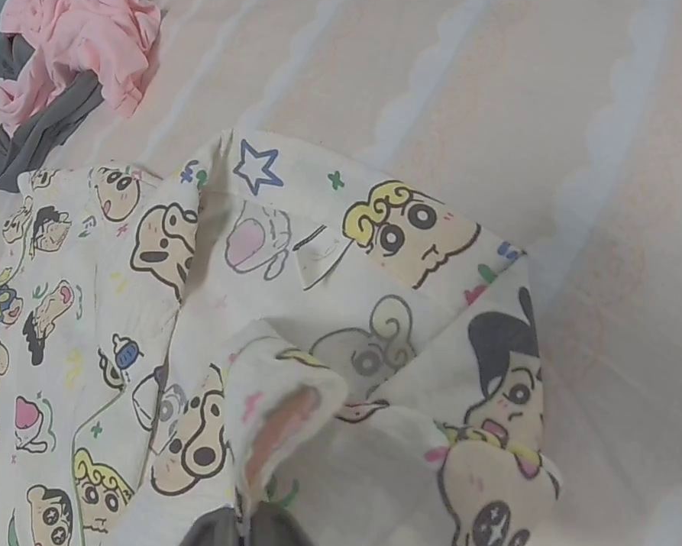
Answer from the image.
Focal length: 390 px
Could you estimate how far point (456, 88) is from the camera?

6.3 inches

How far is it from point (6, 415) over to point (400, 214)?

11.8 inches

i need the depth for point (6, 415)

8.2 inches

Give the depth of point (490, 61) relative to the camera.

6.2 inches

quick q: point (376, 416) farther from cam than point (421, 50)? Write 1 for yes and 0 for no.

0

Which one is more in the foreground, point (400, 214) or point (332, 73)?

point (400, 214)

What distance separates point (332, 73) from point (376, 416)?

6.4 inches

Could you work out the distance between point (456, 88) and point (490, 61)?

0.8 inches

